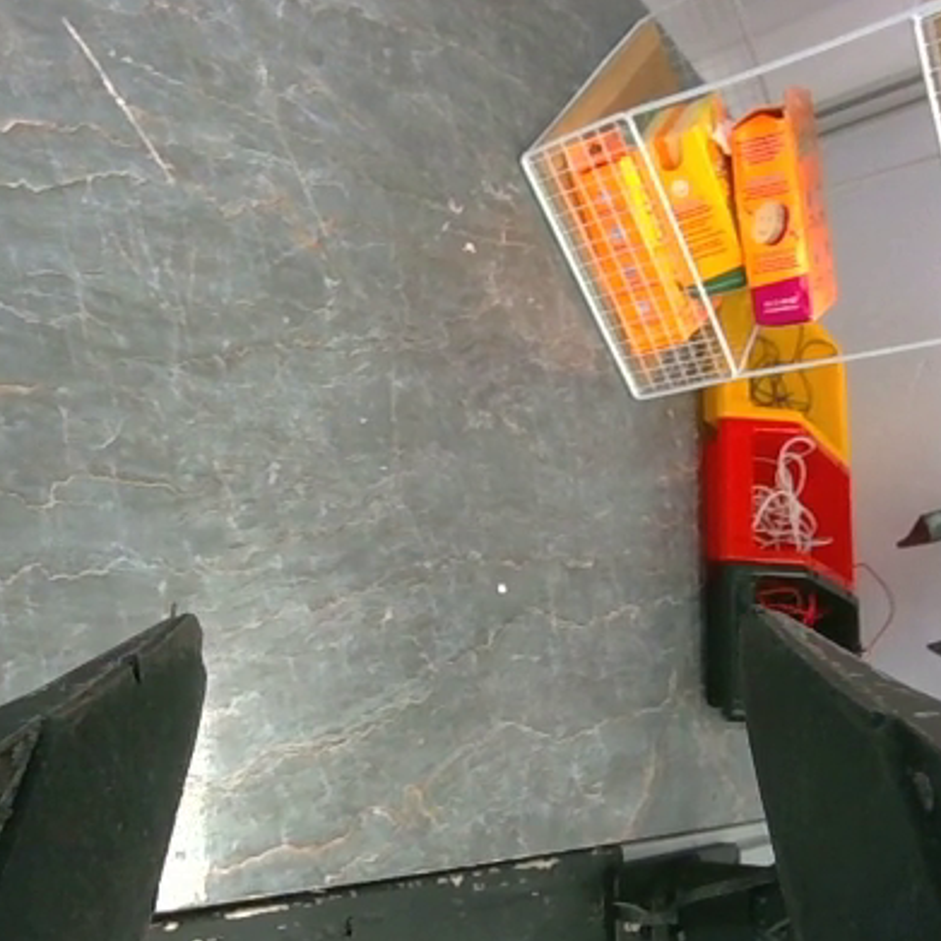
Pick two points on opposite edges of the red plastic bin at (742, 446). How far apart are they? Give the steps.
Physical size ≈ 12.3 cm
Opposite edges: (778, 419), (778, 564)
Size in the image = 564 - 419 = 145 px
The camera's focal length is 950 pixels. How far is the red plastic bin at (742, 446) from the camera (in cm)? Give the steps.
Distance from the camera = focal length × physical size / size in the image = 950 × 12.3 / 145 = 80.6 cm
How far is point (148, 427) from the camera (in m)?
0.367
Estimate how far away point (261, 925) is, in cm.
37.8
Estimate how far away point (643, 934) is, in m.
0.600
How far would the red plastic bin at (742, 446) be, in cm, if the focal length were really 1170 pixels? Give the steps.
Distance from the camera = focal length × physical size / size in the image = 1170 × 12.3 / 145 = 99.2 cm
